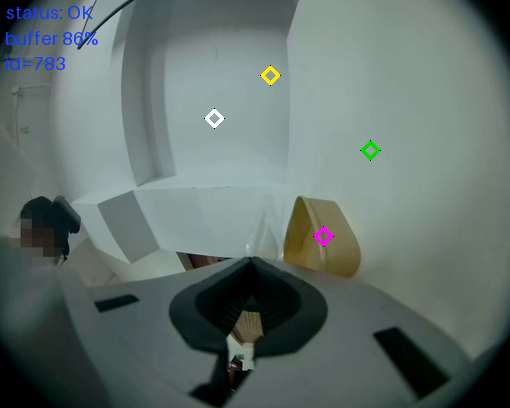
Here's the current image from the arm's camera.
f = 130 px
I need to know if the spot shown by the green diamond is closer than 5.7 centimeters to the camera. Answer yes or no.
No
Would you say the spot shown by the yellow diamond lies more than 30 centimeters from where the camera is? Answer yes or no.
Yes
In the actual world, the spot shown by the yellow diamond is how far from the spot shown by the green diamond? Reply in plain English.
Taking depth into account, the spot shown by the yellow diamond and the spot shown by the green diamond are 58.3 centimeters apart.
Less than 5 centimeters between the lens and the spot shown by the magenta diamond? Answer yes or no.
No
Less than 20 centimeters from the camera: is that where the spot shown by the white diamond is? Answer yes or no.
No
